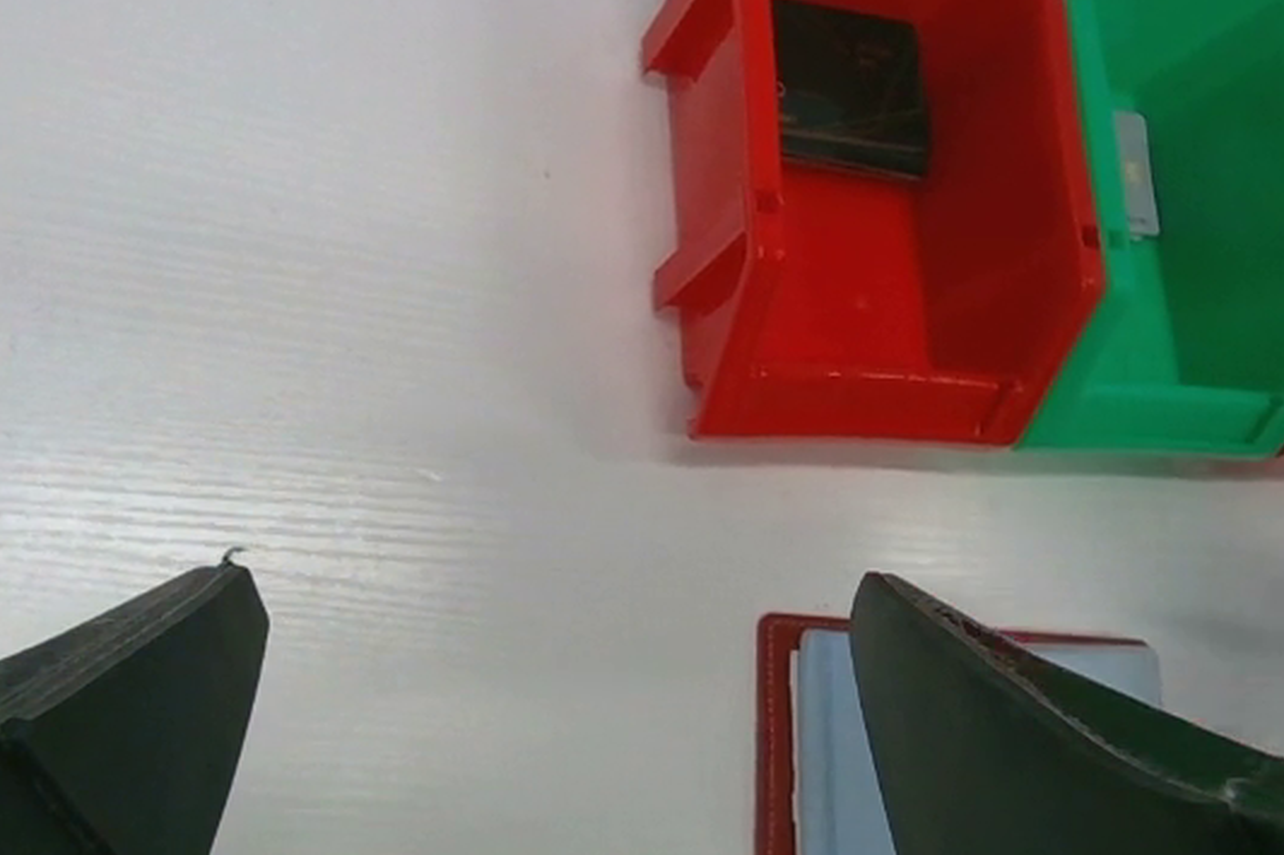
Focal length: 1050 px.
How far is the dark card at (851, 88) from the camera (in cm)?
40.2
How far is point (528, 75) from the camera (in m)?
0.363
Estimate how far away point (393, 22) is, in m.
0.351
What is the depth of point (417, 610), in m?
0.315
